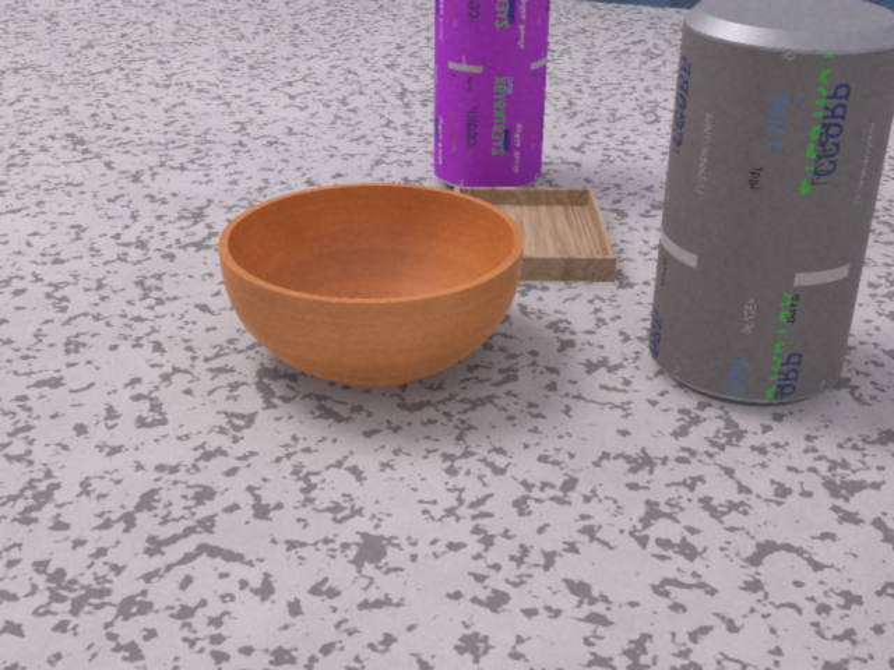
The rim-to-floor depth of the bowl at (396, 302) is 1.6 inches.
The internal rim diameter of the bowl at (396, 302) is 3.8 inches.
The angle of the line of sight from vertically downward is 62°.
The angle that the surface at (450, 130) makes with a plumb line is 0°.
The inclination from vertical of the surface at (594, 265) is 2°.
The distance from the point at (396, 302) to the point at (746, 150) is 4.4 inches.
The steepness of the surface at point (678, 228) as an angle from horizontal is 90°.
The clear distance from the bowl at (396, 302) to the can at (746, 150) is 1.8 inches.
